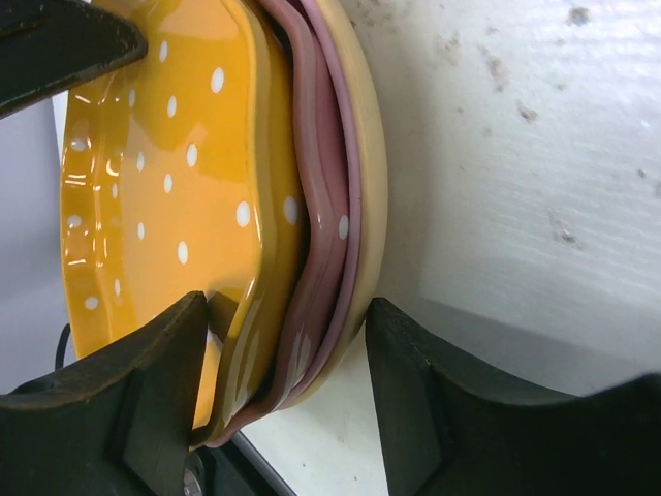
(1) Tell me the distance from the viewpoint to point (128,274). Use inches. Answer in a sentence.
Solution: The distance from the camera to point (128,274) comes out to 8.8 inches.
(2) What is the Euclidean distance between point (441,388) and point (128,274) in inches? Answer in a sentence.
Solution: distance from point (441,388) to point (128,274) is roughly 7.5 inches
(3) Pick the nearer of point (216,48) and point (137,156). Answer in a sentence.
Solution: Of point (216,48) and point (137,156), nearest the camera position is point (216,48).
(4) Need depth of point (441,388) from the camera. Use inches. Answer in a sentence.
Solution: Along the camera's viewing axis, point (441,388) is 3.1 inches out.
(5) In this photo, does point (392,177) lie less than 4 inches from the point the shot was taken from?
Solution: nope
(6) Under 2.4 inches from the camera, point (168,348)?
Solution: nope
